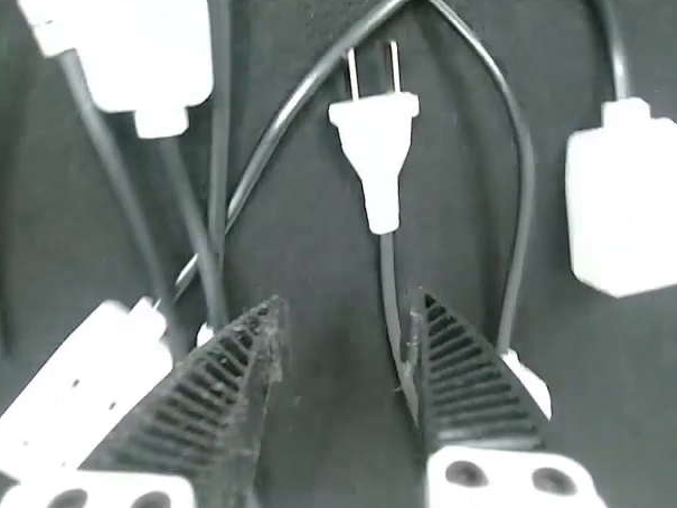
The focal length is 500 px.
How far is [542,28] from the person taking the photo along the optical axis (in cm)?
15.1

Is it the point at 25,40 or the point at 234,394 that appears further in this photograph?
the point at 25,40

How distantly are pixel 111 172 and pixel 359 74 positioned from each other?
0.075 meters

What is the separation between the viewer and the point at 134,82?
13.1 centimetres

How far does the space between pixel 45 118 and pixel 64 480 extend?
0.101m

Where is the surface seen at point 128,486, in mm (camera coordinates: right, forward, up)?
(-30, 74, -34)

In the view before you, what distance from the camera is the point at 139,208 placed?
147mm

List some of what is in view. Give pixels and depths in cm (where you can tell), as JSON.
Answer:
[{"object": "black table cloth", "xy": [309, 253], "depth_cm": 15.9}, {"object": "black cord", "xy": [391, 287]}, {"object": "white two-prong plug", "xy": [375, 140], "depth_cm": 15.0}, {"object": "white rectangular outlet socket", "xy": [628, 207], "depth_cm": 15.5}]

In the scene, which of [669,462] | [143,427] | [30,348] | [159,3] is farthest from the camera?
[669,462]

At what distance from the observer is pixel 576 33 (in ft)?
0.502

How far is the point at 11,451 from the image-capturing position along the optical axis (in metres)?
0.147

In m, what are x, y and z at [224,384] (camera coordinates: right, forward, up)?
(-0.022, 0.098, -0.025)

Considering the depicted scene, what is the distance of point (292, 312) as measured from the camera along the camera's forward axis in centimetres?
16.4

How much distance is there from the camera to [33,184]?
141 mm

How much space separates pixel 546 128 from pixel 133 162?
4.95 inches

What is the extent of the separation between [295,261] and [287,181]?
0.025 metres

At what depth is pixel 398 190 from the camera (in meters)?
0.158

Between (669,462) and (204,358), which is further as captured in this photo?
(669,462)
